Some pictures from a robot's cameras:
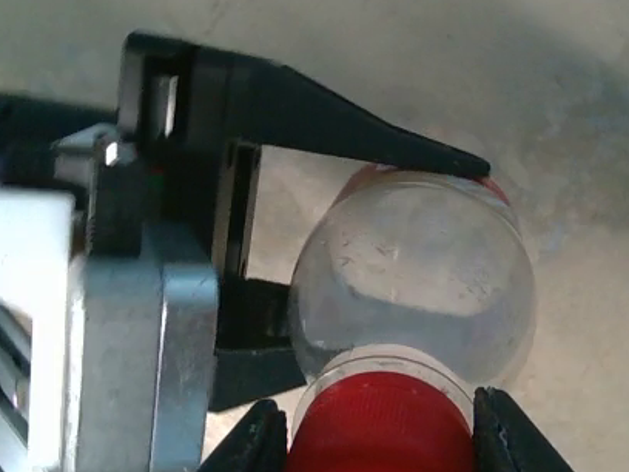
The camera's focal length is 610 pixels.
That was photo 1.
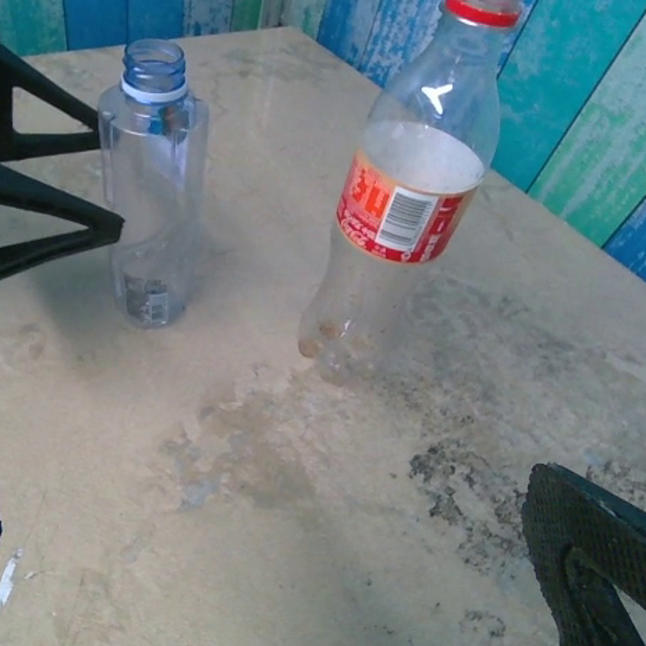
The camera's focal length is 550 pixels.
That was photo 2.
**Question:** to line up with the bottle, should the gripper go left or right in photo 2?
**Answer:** left

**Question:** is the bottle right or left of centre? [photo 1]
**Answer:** right

